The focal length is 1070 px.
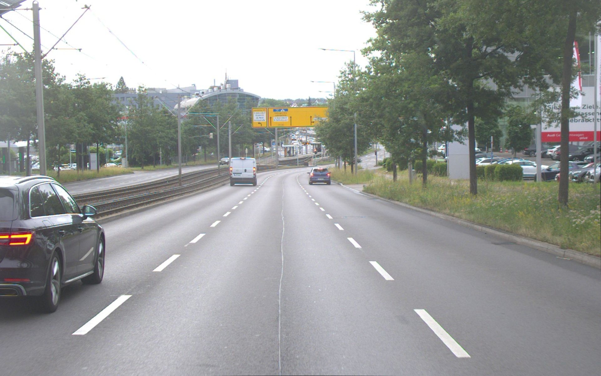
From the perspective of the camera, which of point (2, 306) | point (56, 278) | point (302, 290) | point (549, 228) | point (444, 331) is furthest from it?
point (549, 228)

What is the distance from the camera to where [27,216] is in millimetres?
9651

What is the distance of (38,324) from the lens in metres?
10.1

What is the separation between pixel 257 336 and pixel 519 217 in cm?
1571

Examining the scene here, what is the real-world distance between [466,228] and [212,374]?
64.1 feet

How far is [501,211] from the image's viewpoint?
27.8 metres

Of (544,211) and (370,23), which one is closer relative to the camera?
(544,211)

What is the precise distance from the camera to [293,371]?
8.14 metres

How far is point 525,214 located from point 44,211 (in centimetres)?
1732

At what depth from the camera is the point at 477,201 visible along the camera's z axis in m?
32.7

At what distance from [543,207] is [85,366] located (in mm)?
19290

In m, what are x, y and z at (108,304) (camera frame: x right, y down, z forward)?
(-2.10, 1.32, 11.84)

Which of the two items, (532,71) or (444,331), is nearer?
(444,331)

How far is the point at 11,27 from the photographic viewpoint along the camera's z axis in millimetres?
37898

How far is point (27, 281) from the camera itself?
31.2 feet

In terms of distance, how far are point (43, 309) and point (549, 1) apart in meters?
17.2

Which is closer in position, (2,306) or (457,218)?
(2,306)

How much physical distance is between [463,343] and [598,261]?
25.7 feet

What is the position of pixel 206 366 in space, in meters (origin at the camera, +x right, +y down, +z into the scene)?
(-0.71, 1.39, 8.27)

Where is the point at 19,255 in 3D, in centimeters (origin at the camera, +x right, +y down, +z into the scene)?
(-249, 63, 958)

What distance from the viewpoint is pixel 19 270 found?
9.51m

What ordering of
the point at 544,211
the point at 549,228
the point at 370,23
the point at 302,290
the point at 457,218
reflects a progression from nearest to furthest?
the point at 302,290
the point at 549,228
the point at 544,211
the point at 457,218
the point at 370,23

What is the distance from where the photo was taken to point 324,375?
7.89 m
